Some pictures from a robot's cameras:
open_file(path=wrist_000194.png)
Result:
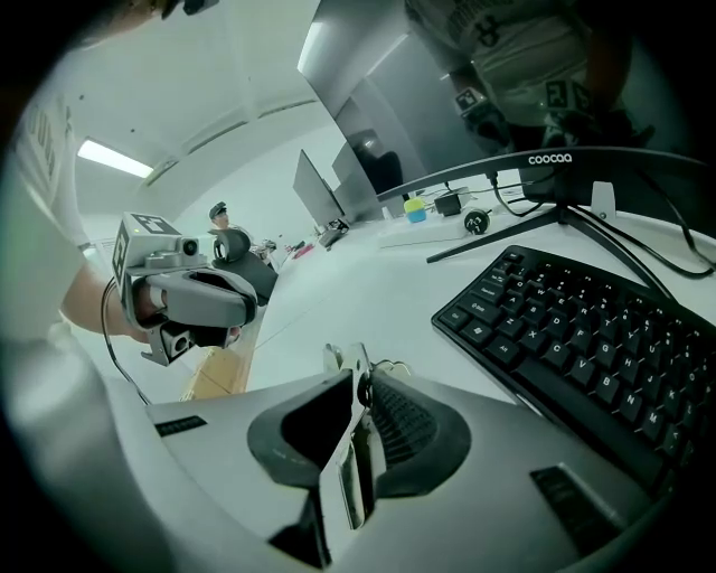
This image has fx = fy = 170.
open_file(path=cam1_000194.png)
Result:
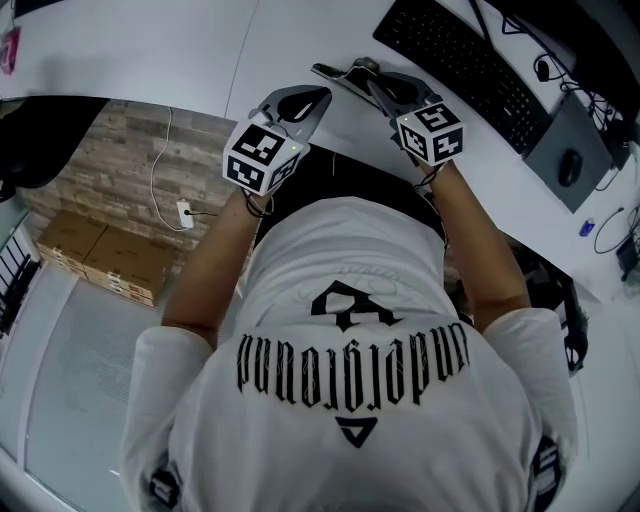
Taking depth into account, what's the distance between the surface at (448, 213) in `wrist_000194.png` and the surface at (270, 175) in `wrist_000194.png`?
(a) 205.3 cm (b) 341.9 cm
(b)
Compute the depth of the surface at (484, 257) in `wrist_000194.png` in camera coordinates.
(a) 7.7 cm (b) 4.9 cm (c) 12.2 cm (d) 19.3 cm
(d)
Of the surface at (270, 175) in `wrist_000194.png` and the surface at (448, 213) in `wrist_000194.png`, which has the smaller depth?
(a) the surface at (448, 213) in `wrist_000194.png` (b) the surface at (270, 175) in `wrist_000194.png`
(a)
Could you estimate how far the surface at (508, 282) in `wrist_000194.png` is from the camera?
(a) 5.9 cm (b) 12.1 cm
(b)
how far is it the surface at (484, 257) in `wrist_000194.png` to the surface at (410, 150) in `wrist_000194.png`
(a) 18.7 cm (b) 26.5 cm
(a)
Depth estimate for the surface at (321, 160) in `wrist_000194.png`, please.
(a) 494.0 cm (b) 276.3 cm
(b)
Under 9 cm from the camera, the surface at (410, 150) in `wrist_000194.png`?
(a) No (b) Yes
(a)
